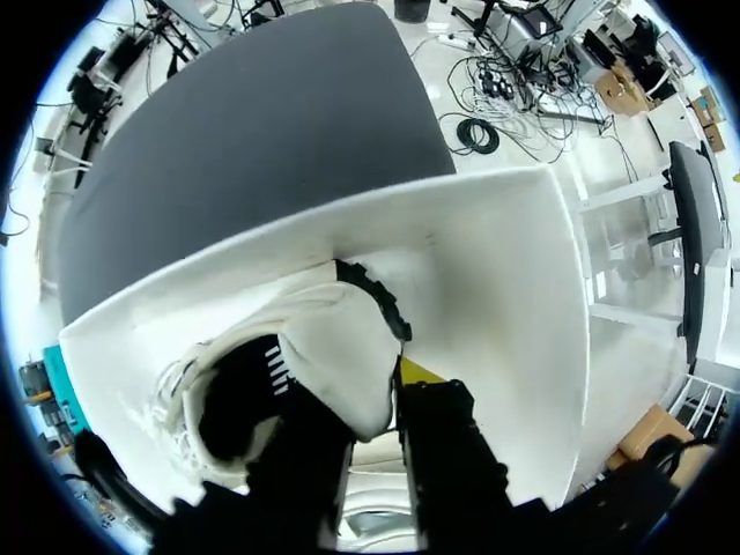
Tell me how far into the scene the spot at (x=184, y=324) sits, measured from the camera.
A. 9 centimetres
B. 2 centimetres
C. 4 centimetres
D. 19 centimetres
D
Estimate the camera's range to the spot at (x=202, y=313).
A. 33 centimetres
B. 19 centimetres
B
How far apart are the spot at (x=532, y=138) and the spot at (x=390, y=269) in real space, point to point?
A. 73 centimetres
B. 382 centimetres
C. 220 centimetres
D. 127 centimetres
D
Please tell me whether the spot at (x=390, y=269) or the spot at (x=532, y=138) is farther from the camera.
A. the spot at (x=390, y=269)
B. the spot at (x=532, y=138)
B
